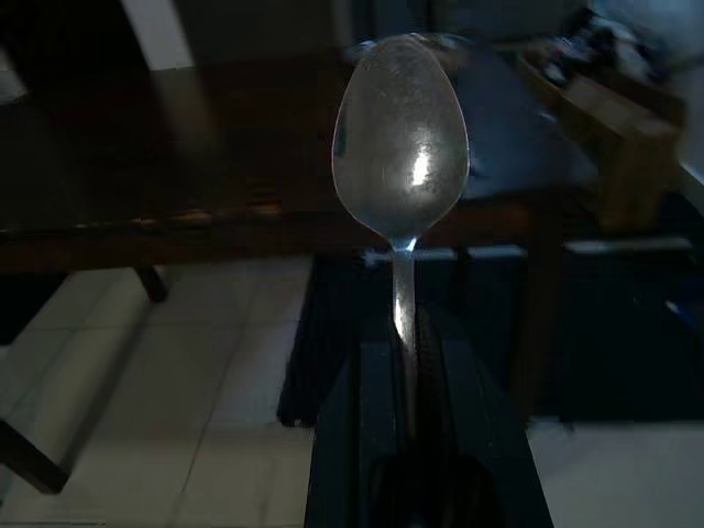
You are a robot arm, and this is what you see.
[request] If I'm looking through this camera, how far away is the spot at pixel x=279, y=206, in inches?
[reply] That's 17.2 inches.
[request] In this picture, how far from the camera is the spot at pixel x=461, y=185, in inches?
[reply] I'd say 4.7 inches.
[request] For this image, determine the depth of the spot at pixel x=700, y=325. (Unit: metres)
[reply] Maybe 1.018 metres.
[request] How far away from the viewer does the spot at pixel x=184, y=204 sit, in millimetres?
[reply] That's 468 millimetres.
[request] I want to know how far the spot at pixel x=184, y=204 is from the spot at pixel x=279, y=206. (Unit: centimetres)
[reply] Somewhere around 11.1 centimetres.
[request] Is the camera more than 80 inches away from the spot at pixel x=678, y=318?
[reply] no
